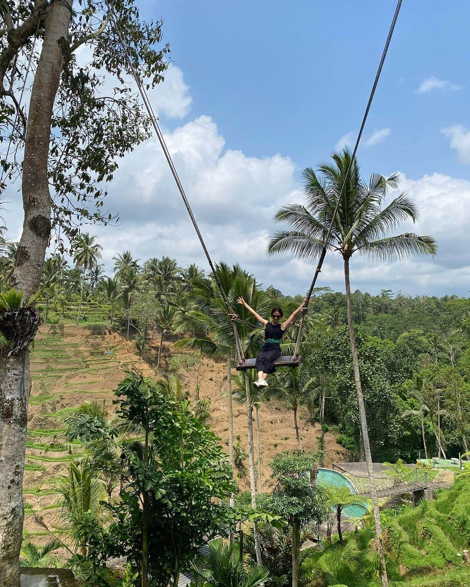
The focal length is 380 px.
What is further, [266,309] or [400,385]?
[400,385]

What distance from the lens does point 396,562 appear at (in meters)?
11.7

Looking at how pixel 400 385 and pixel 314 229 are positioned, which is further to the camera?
pixel 400 385

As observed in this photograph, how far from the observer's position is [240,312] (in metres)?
12.3

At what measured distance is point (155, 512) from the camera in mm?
5809

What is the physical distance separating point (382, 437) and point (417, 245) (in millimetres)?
20336

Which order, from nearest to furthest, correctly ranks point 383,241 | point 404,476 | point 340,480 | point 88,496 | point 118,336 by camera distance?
point 88,496 < point 383,241 < point 404,476 < point 340,480 < point 118,336

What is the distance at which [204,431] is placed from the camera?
6363 millimetres

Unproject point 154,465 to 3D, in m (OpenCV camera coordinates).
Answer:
(-1.23, 2.62, 5.85)

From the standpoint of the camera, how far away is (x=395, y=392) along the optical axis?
2859 cm

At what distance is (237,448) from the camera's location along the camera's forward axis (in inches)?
985

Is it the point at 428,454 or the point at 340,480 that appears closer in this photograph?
the point at 340,480

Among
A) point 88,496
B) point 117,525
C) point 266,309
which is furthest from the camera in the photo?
point 266,309

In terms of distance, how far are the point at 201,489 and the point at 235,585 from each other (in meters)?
2.72

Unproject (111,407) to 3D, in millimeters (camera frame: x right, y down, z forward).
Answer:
(-9275, 8558, 28656)

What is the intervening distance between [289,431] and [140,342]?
17.2 meters

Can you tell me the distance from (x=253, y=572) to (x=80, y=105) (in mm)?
9387

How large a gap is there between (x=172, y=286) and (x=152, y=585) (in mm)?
42167

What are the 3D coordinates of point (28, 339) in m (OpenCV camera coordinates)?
(-2.37, 0.53, 4.38)

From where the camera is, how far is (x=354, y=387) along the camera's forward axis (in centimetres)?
2453

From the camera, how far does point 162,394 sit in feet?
19.9

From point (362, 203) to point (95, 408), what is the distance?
11597mm

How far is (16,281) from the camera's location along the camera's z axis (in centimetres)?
456
